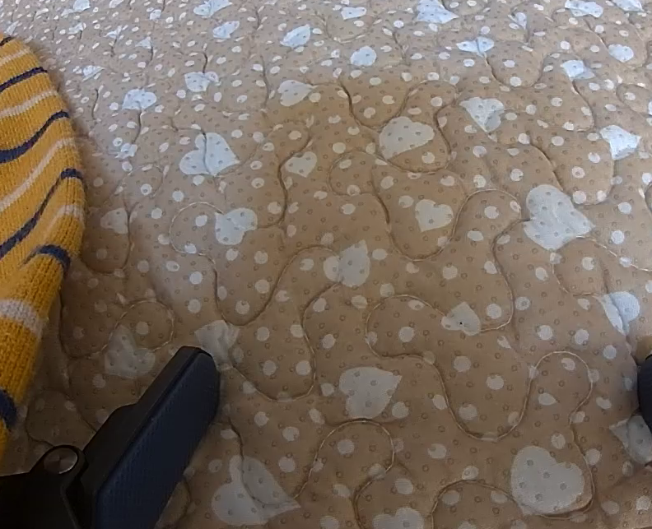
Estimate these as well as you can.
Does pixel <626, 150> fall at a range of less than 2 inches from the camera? no
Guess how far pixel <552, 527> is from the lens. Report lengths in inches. 3.1 inches
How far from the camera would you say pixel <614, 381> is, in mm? 90 millimeters
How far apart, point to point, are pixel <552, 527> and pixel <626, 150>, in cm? 9.8 centimeters
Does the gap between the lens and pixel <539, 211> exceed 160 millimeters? no
